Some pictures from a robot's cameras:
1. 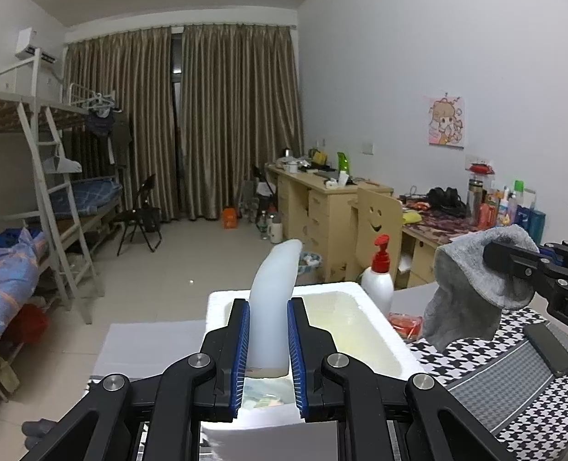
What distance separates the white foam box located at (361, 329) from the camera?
0.27 m
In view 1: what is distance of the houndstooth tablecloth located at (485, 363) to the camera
0.35 m
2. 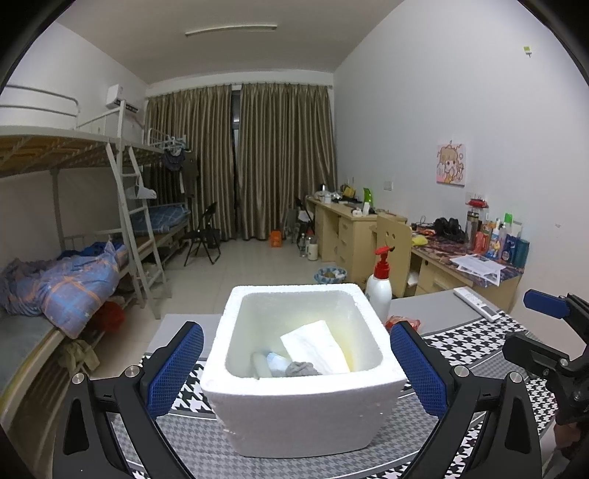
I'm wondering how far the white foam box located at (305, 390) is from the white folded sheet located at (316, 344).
0.12 m
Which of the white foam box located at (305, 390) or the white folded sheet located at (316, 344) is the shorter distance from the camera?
the white foam box
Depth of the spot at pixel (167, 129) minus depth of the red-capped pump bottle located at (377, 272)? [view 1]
2.88 m
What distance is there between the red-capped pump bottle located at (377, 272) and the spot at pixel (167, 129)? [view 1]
3.58 m
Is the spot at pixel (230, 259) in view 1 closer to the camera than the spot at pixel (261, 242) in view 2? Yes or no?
yes
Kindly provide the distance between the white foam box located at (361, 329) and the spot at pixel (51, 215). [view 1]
1.70 m
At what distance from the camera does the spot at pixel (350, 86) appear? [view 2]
2.59 m
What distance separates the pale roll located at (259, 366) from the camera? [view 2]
0.31 m
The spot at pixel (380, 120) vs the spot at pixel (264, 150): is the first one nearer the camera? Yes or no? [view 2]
yes
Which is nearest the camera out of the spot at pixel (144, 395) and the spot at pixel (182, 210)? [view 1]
the spot at pixel (144, 395)
